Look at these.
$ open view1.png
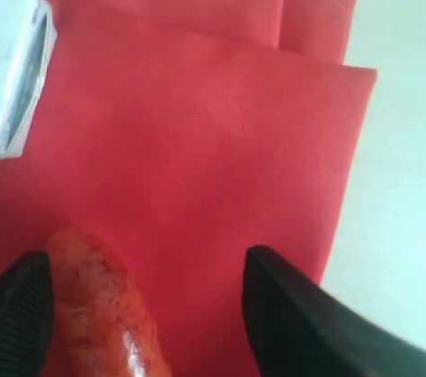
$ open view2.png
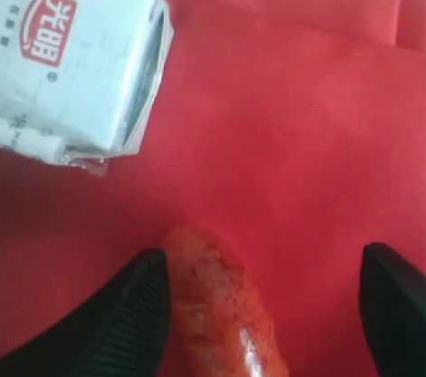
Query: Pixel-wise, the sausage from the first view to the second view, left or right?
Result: right
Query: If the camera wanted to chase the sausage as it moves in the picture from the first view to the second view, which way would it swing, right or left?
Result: right
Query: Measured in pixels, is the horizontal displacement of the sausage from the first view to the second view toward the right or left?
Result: right
